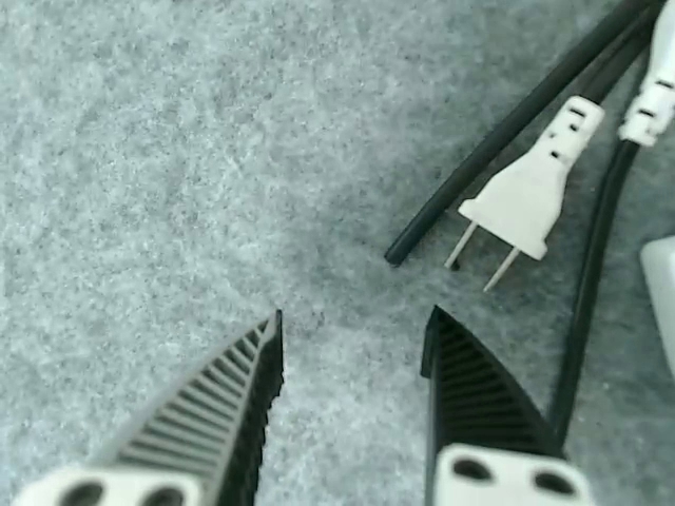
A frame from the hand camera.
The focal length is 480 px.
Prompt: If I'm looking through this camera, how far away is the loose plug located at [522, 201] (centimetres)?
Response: 12 centimetres

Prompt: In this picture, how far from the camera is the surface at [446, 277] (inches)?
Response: 5 inches

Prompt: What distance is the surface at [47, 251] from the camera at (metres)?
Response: 0.17 metres

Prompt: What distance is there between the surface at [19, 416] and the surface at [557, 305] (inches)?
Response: 7 inches

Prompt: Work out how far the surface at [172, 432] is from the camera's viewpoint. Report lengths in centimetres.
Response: 8 centimetres

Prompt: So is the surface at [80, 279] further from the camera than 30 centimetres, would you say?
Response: no

